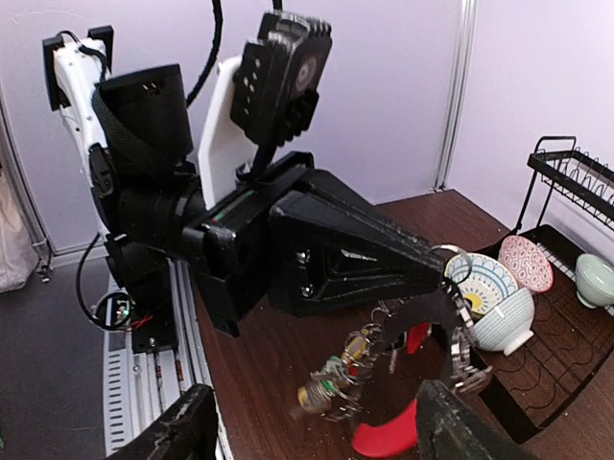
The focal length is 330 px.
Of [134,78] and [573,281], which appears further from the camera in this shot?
[573,281]

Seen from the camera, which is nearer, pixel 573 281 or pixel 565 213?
pixel 573 281

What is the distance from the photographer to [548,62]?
0.491m

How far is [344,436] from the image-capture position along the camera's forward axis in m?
0.321

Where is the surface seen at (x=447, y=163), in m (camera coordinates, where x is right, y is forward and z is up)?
(0.383, 0.848, 0.178)

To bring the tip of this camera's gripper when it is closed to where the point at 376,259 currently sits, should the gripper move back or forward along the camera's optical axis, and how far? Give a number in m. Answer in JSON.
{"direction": "forward", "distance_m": 0.045}

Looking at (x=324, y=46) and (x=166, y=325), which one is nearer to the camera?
(x=324, y=46)

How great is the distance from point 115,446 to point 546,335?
0.623 meters

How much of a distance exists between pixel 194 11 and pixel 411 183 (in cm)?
67.5

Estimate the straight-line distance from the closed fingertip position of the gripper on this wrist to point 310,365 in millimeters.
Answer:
338

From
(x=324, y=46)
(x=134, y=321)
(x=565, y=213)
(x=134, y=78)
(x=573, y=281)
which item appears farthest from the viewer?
(x=565, y=213)

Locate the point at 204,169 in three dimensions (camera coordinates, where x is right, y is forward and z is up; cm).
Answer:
(-4.8, 13.9, 2.6)

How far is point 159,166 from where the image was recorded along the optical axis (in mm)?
173

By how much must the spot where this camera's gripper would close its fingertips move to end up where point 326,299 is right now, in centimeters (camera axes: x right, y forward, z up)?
(0.6, 6.4, 1.9)

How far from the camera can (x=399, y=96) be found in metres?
0.706

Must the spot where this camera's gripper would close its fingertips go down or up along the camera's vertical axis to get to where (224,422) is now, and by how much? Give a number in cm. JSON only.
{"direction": "down", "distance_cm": 17.8}

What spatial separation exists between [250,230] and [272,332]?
0.354 metres

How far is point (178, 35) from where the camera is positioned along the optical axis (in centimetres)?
46.9

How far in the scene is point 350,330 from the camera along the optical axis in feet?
1.493

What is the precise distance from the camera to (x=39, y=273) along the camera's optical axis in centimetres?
49.8

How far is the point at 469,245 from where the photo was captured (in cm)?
62.8

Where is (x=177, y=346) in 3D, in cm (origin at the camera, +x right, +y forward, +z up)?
(-19.0, 41.7, -17.1)

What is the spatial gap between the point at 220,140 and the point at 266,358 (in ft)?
1.148

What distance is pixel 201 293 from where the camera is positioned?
14.2 cm

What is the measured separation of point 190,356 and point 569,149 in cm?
72.3

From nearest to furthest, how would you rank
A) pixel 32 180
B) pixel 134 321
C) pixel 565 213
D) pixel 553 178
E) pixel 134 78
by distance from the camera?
pixel 134 78, pixel 553 178, pixel 134 321, pixel 32 180, pixel 565 213

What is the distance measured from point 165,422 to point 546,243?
0.747 m
